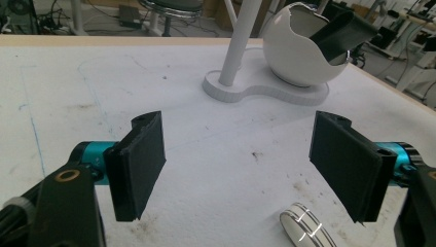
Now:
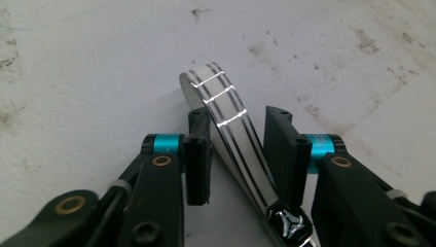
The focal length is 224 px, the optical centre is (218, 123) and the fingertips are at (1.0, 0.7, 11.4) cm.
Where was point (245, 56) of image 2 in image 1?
[292, 190]
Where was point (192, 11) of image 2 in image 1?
[252, 153]
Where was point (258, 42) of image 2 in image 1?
[297, 181]
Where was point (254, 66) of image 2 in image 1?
[300, 199]
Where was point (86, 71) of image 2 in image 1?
[194, 192]
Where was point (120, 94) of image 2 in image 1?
[222, 212]
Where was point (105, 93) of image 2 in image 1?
[211, 211]
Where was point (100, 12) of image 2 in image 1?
[193, 146]
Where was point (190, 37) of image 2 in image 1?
[256, 173]
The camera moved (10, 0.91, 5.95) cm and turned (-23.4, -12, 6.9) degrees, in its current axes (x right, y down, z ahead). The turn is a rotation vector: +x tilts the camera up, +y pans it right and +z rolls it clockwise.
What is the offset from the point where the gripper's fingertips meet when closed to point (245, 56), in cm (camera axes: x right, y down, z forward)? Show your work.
Same point in image 1: (292, 190)
Lens distortion: small
With the camera's turn undone = (292, 190) rotated by (23.4, 12, -6.9) degrees = (349, 85)
Disparity in x = 349 - 245 = 104 px
Pixels from centre = 349 - 218 = 131 px
Depth = (focal length * move right - pixels from centre * move ahead) / disparity = (224 * 10 - 131 * 5.95) / 104 = (2240 - 779.45) / 104 = 1460.55 / 104 = 14.0 cm
Right of the camera = (x - centre x) * depth / focal length = (245 - 218) * 14.0 / 224 = 1.7 cm
Down from the camera = (y - centre y) * depth / focal length = (56 - 123) * 14.0 / 224 = -4.2 cm
From the fingertips = (right, down, depth) - fingertips = (1.7, -4.2, 14.0) - (1.0, 0.7, 11.4) = (0.7, -4.9, 2.6) cm
Between the fingers? no
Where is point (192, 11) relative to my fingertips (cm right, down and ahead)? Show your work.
Same point in image 1: (252, 153)
Lens distortion: small
With the camera's turn undone = (252, 153) rotated by (23.4, 12, -6.9) degrees = (303, 51)
Disparity in x = 303 - 192 = 111 px
Pixels from centre = 303 - 218 = 85 px
Depth = (focal length * move right - pixels from centre * move ahead) / disparity = (224 * 10 - 85 * 5.95) / 111 = (2240 - 505.75) / 111 = 1734.25 / 111 = 15.6 cm
Right of the camera = (x - centre x) * depth / focal length = (192 - 218) * 15.6 / 224 = -1.8 cm
Down from the camera = (y - centre y) * depth / focal length = (11 - 123) * 15.6 / 224 = -7.8 cm
From the fingertips = (right, down, depth) - fingertips = (-1.8, -7.8, 15.6) - (1.0, 0.7, 11.4) = (-2.8, -8.5, 4.2) cm
Between the fingers? no
